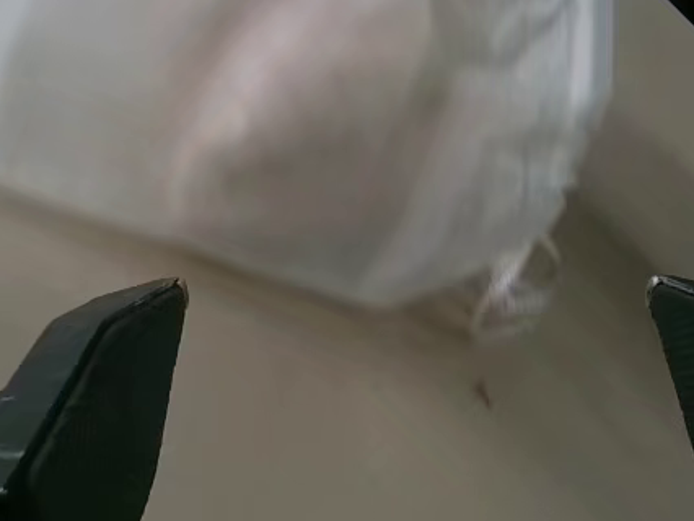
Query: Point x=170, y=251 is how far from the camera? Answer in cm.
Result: In camera coordinates, point x=170, y=251 has a depth of 16.3 centimetres.
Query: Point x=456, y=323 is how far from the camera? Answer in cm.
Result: In camera coordinates, point x=456, y=323 has a depth of 21.4 centimetres.
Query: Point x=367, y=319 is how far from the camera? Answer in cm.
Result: In camera coordinates, point x=367, y=319 has a depth of 19.5 centimetres.
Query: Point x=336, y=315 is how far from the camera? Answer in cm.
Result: In camera coordinates, point x=336, y=315 has a depth of 18.8 centimetres.
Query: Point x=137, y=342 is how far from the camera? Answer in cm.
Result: In camera coordinates, point x=137, y=342 has a depth of 7.9 centimetres.
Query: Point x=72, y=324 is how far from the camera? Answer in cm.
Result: In camera coordinates, point x=72, y=324 has a depth of 7.5 centimetres.
